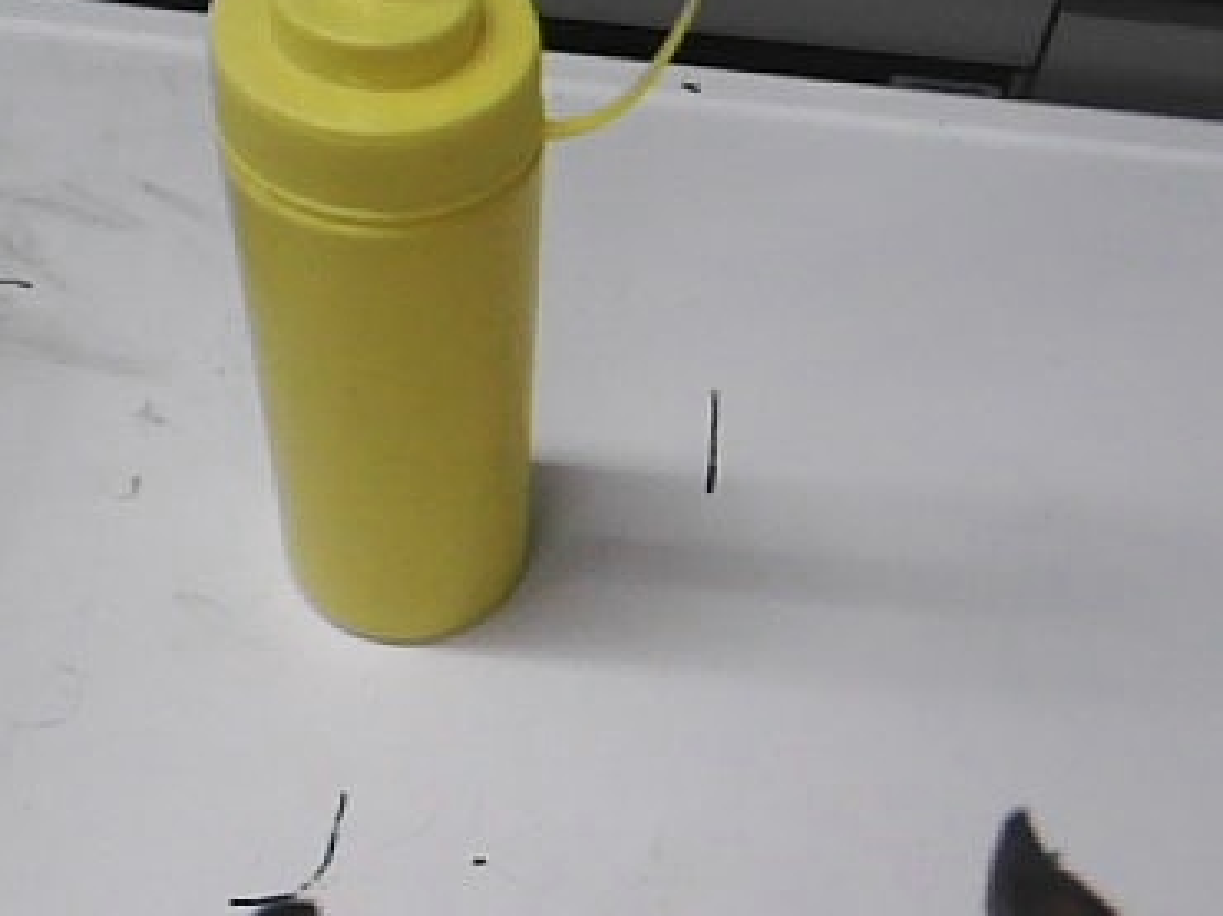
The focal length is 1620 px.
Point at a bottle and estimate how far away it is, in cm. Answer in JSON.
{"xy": [378, 94], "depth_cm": 28.7}
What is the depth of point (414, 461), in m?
0.356
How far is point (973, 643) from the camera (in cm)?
43.1
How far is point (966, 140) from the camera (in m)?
0.552
